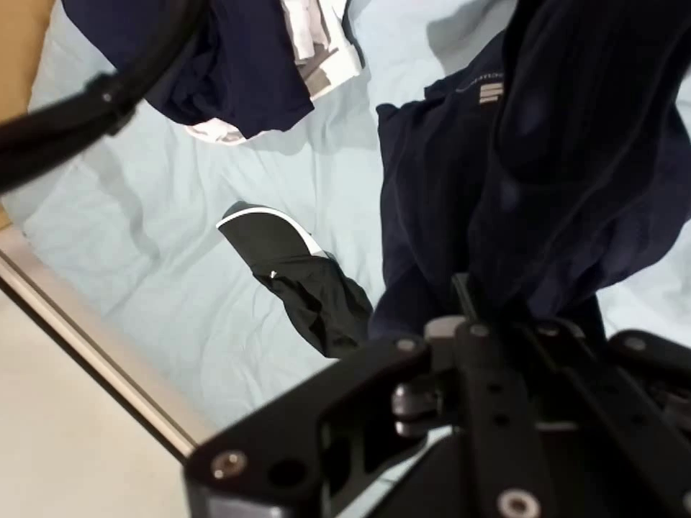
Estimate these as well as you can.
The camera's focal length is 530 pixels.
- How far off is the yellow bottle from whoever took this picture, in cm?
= No yellow bottle in this image
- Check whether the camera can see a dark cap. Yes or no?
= Yes
